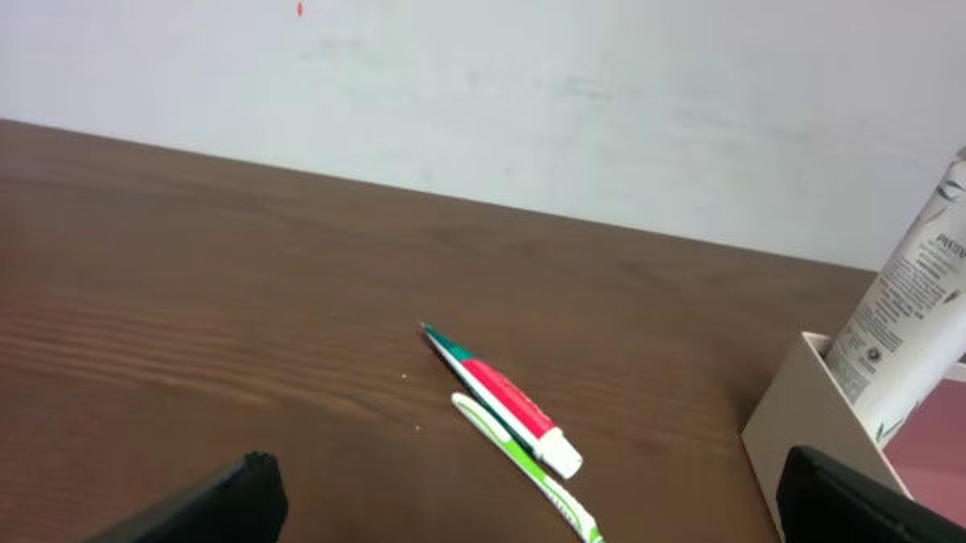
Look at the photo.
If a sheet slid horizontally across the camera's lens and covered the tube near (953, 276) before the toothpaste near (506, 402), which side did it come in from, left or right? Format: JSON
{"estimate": "right"}
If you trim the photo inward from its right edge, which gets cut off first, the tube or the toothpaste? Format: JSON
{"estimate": "the tube"}
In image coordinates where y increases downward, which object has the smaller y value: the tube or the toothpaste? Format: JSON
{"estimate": "the tube"}
